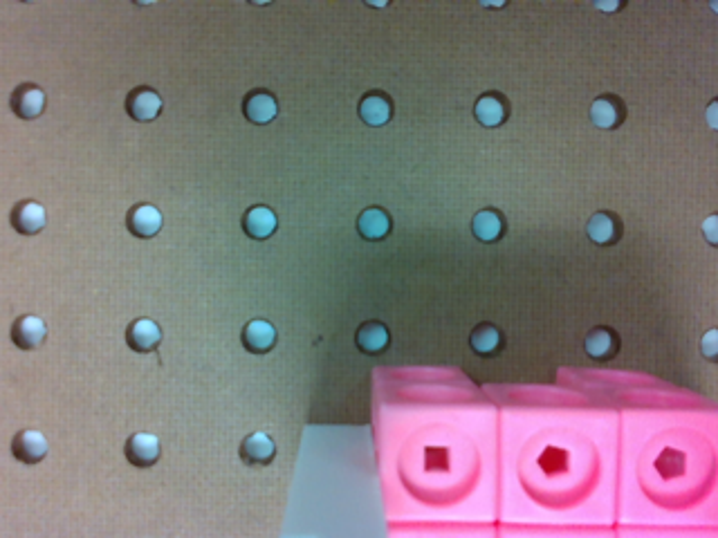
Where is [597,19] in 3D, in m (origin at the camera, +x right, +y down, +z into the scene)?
(0.051, -0.054, 0.150)

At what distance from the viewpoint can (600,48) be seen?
0.494 feet

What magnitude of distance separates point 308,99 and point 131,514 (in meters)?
0.099

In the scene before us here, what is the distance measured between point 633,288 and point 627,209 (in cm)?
1.7

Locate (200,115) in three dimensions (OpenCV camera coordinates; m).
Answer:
(-0.035, -0.033, 0.151)

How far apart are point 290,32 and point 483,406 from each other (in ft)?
0.297

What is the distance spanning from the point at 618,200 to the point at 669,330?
0.101ft

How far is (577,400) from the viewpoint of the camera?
0.117m

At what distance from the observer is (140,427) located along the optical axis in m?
0.152

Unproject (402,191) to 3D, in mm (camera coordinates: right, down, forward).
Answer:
(9, -17, 151)

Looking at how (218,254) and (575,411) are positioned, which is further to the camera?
(218,254)

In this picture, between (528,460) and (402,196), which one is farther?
(402,196)

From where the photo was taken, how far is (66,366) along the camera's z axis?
152mm

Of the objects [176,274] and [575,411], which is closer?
[575,411]

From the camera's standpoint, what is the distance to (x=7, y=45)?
150 millimetres

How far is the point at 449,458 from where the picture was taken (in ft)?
0.361

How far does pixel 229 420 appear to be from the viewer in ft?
0.500

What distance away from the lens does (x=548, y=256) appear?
0.152 meters

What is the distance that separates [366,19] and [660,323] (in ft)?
0.304

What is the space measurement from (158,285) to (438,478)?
0.077 meters

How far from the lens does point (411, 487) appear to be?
0.361 feet
